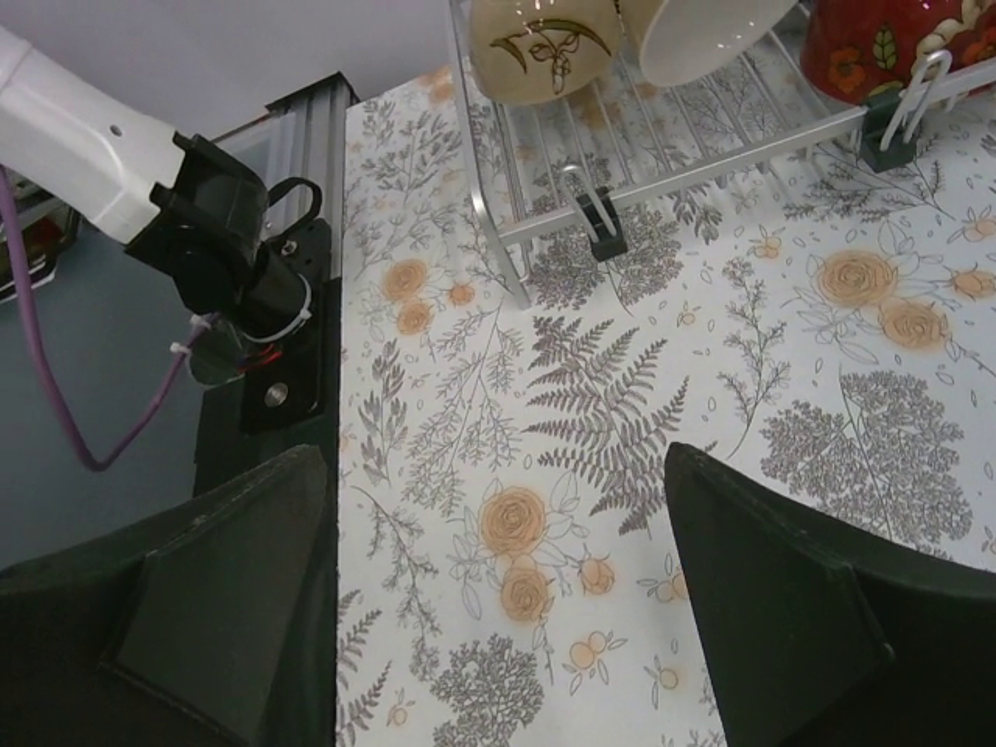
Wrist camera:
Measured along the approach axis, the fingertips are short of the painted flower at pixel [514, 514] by 0.084 meters.
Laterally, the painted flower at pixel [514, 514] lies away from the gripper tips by 0.010 meters to the right.
